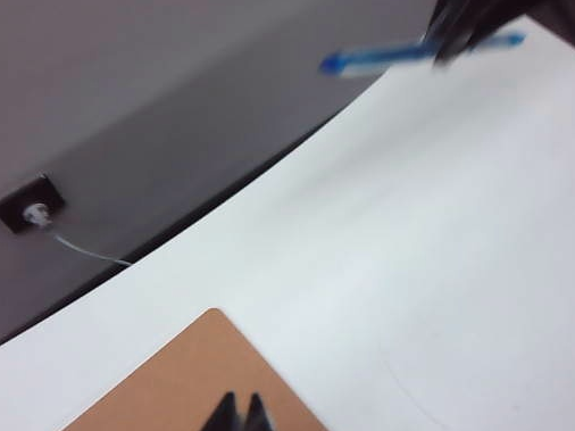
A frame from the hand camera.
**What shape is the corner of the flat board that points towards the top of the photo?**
That corner is rounded.

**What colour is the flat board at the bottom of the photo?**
The flat board is a tan, orangey brown.

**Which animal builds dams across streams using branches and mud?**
The beaver

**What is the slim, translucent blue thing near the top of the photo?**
It looks like a pen

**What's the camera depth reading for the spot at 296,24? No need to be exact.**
about 92cm

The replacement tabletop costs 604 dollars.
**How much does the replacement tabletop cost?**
604 dollars

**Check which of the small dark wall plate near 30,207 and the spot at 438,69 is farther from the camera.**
the small dark wall plate near 30,207

